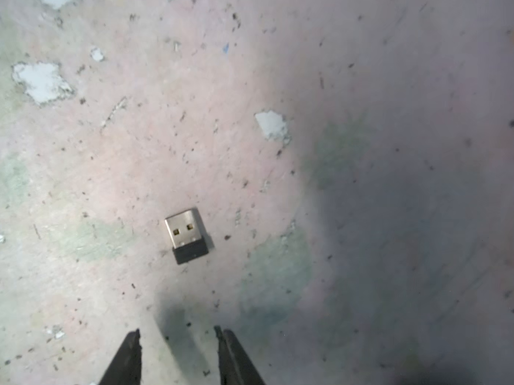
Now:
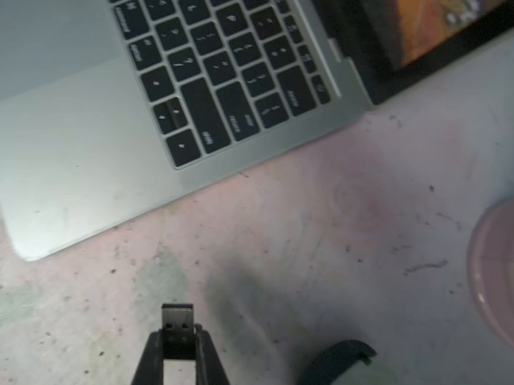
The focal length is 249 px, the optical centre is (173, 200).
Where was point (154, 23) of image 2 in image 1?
out of view
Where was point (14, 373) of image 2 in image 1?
[86, 315]
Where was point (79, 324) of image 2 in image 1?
[171, 285]
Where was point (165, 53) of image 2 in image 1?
out of view
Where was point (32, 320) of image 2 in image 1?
[117, 265]
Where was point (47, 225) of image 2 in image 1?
[159, 155]
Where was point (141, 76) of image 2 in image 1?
out of view
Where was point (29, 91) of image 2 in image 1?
out of view
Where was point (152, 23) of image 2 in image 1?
out of view
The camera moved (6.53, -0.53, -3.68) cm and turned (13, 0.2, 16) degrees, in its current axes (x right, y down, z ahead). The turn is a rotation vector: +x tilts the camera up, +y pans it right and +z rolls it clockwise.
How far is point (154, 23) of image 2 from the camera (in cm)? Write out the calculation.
In image 1: out of view, so can't triangulate
Depth by eye ≈ 15.5 cm
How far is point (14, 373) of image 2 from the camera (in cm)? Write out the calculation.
In image 1: (86, 315)
Lens distortion: small, but non-square pixels can throw off triangulation
Depth by eye ≈ 13.6 cm
